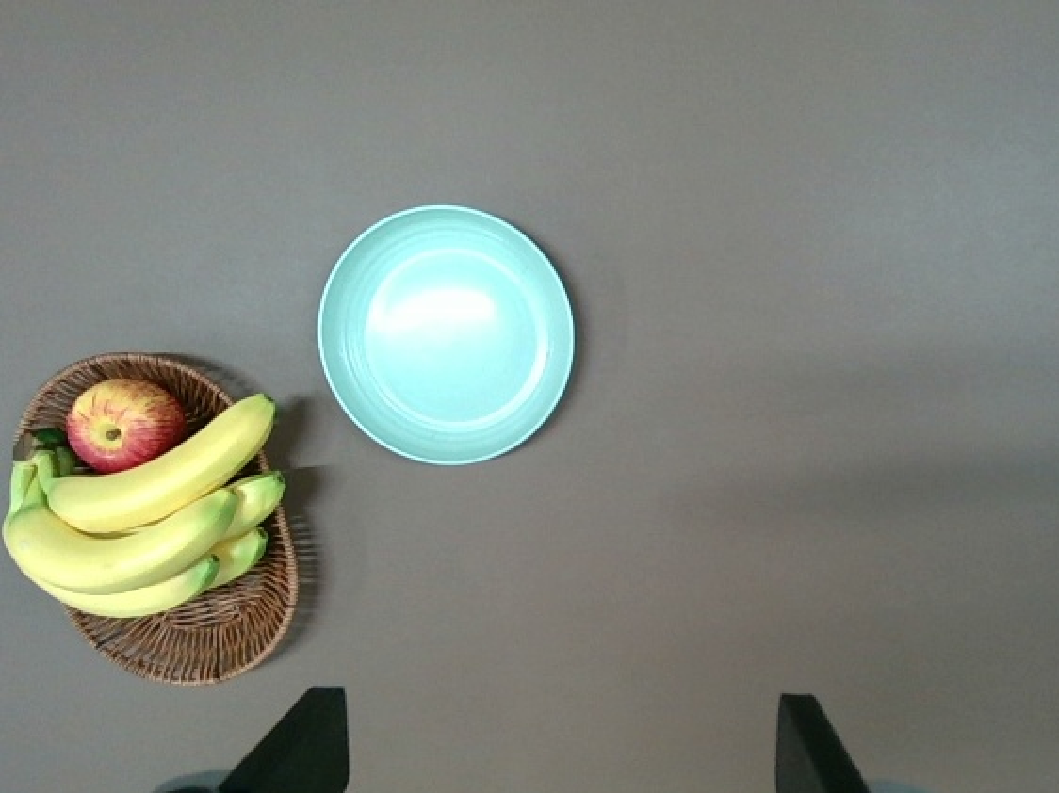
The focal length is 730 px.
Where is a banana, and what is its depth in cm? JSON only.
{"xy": [98, 503], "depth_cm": 52.3}
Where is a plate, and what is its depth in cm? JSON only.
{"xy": [445, 321], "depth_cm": 57.9}
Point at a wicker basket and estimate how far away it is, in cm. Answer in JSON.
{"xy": [219, 635], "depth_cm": 62.3}
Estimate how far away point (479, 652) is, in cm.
63.6
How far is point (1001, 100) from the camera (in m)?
0.55
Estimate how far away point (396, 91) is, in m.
0.55
